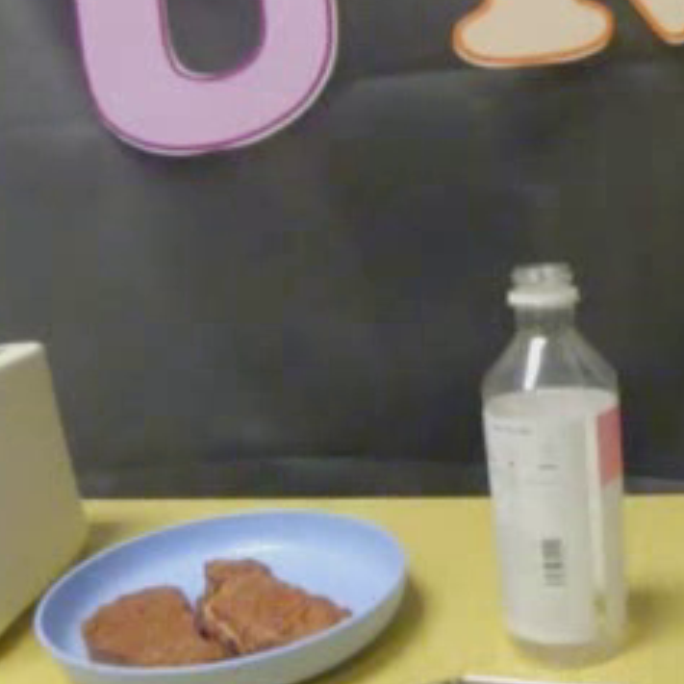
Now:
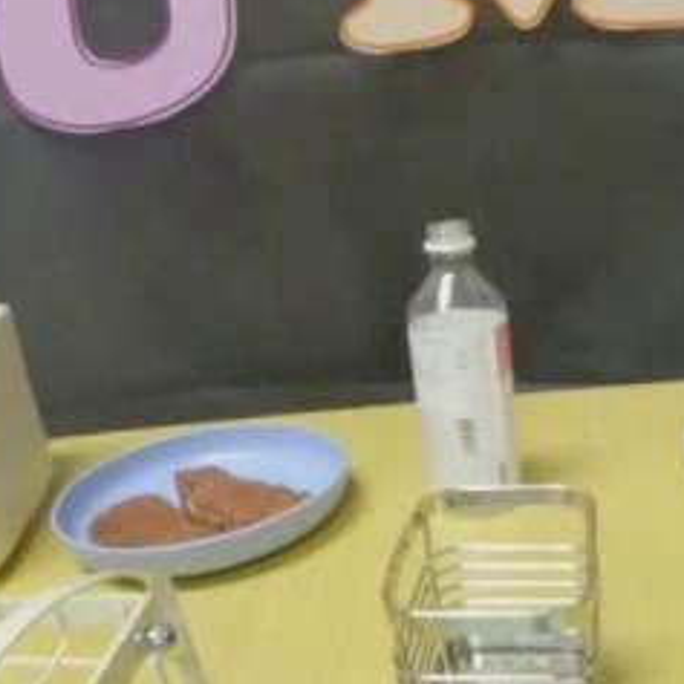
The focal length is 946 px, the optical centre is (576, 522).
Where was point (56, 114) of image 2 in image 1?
[144, 130]
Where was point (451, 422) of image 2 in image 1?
[531, 541]
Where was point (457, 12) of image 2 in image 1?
[593, 22]
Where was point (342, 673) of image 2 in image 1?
out of view
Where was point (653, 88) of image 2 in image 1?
out of view
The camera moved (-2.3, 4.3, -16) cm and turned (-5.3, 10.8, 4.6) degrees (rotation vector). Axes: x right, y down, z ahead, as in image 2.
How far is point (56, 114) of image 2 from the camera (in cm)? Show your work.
Match in image 1: (144, 130)
Lens distortion: too large to triangulate
Depth ~ 70.9 cm
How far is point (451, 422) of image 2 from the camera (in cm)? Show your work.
Match in image 1: (531, 541)
Lens distortion: too large to triangulate
Depth ~ 57.8 cm
